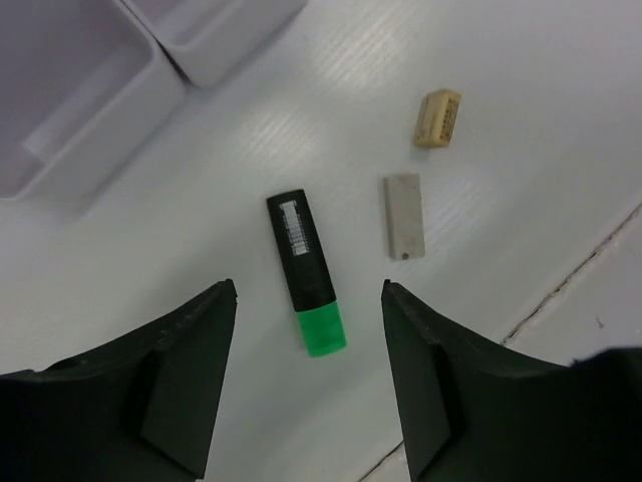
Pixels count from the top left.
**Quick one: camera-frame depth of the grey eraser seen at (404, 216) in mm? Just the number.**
250

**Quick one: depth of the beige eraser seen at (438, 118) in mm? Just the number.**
232

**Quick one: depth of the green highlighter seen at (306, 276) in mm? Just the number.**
240

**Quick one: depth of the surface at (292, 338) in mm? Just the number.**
258

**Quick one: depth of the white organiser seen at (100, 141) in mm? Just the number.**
180

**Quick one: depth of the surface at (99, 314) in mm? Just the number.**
238

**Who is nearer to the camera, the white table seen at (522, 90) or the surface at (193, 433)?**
surface at (193, 433)

